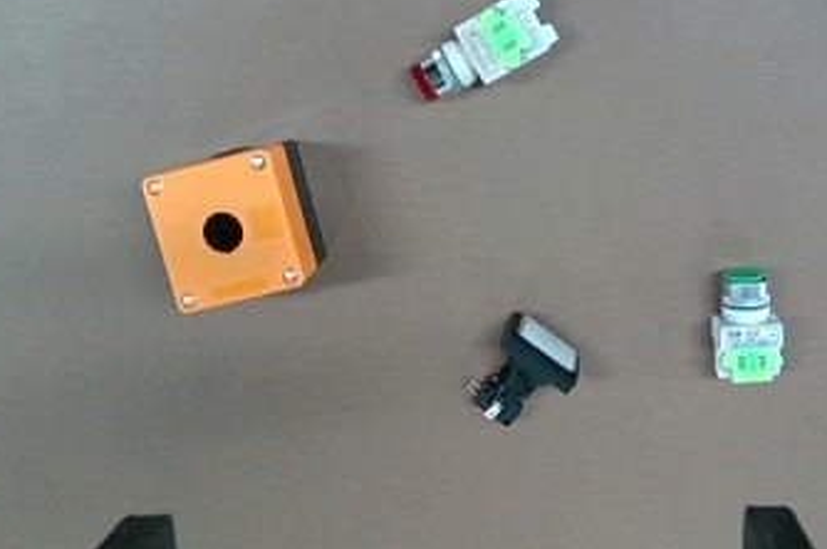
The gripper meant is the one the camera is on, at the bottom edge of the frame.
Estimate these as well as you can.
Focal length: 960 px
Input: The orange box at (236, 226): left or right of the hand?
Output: left
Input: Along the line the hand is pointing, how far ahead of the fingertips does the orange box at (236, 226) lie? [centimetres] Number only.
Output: 36.2
